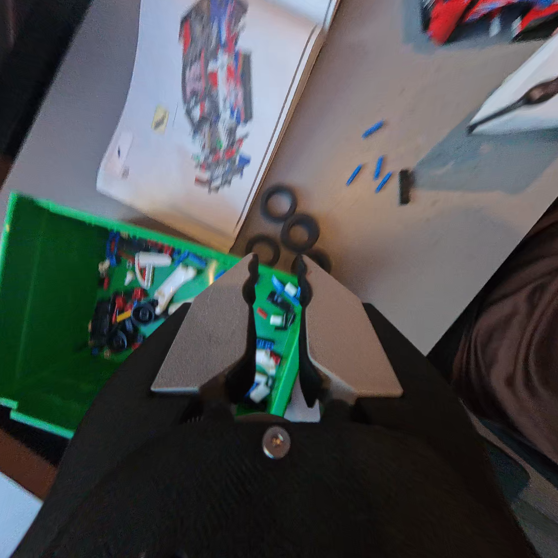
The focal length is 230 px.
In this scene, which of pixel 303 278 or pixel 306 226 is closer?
pixel 303 278

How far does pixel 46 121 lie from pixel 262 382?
43.4cm

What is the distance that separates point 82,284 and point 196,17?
0.32m

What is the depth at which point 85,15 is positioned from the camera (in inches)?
11.09

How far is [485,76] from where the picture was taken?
0.845ft

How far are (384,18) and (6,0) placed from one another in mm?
428

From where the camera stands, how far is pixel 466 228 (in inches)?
10.82

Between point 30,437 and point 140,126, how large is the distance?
41.8cm

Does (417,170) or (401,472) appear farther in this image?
(417,170)

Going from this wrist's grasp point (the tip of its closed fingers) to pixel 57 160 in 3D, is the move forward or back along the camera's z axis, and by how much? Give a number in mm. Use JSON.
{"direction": "forward", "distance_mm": 150}

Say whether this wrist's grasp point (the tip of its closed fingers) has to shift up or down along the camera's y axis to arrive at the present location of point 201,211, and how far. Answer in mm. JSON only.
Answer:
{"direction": "up", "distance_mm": 67}

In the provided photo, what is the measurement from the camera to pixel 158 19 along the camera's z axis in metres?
0.25

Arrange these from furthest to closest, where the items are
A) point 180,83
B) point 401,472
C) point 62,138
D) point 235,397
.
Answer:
point 62,138
point 180,83
point 235,397
point 401,472

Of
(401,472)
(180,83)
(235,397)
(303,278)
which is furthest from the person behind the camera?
(180,83)

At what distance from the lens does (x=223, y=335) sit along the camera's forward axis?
8.0 cm

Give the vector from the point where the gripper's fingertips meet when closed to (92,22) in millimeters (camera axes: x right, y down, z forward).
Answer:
(-224, -293, 129)

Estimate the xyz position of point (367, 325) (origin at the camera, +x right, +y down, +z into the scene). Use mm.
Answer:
(32, 17, 84)

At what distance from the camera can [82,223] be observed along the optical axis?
10.44 inches

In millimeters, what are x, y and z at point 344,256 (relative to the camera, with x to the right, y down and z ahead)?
(81, -27, 289)

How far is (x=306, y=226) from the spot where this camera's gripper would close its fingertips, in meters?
0.14

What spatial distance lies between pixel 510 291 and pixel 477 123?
23.9 cm

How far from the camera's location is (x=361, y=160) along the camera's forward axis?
0.28 metres

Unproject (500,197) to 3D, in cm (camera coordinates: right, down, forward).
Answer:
(25.5, -9.4, 26.9)

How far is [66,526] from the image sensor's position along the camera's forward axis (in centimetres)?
4.0

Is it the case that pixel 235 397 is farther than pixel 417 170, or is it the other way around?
pixel 417 170

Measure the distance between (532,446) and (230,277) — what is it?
0.60m

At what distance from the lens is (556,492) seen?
1057 mm
